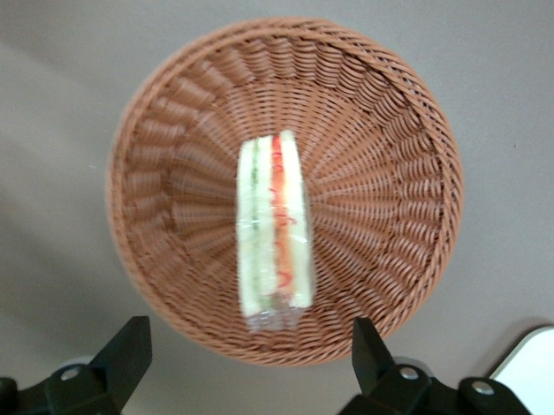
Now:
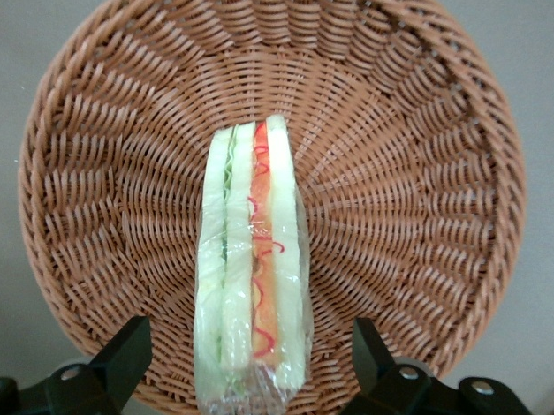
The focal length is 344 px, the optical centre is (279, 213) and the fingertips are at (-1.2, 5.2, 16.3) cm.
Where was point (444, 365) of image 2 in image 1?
[411, 307]
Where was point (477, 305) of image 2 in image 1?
[432, 262]
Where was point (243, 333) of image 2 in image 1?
[270, 274]
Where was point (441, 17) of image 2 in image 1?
[399, 63]
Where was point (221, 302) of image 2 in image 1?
[255, 256]
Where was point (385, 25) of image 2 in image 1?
[361, 67]
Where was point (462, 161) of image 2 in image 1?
[420, 159]
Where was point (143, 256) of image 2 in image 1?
[188, 235]
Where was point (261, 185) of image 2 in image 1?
[278, 180]
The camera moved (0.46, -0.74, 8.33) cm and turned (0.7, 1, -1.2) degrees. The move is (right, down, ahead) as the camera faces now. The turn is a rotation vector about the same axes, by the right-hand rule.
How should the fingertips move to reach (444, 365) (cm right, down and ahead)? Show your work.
In image 1: (411, 307)
Lens distortion: small
Corrected for the turn = (411, 307) rotated by (-0.7, -1, 1.2) degrees = (403, 314)
Shift in y = 314 - 365 = -51 px
Pixels from centre = 314 - 213 = 101 px
Depth = (focal length · move down - pixels from centre · move ahead) / shift = (344 · (-0.74) - 101 · 8.33) / (-51) = (-254.56 - 841.33) / (-51) = -1095.89 / (-51) = 21.5 cm
Right of the camera ≈ 10.5 cm
Down from the camera ≈ 9.7 cm
Offset = (right, down, depth) - fingertips = (10.5, 9.7, 21.5) - (-1.2, 5.2, 16.3) = (11.7, 4.5, 5.2) cm
Between the fingers? no
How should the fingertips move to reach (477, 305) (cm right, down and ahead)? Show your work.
In image 1: (432, 262)
Lens distortion: small
Corrected for the turn = (432, 262) rotated by (-0.7, -1, 1.2) degrees = (424, 269)
Shift in x = 424 - 477 = -53 px
Pixels from centre = 424 - 279 = 145 px
Depth = (focal length · move right - pixels from centre · move ahead) / shift = (344 · 0.46 - 145 · 8.33) / (-53) = (158.24 - 1207.85) / (-53) = -1049.61 / (-53) = 19.8 cm
Right of the camera = (x - centre x) · depth / focal length = (477 - 279) · 19.8 / 344 = 11.4 cm
Down from the camera = (y - centre y) · depth / focal length = (305 - 213) · 19.8 / 344 = 5.3 cm
Offset = (right, down, depth) - fingertips = (11.4, 5.3, 19.8) - (-1.2, 5.2, 16.3) = (12.6, 0.1, 3.5) cm
Between the fingers? no
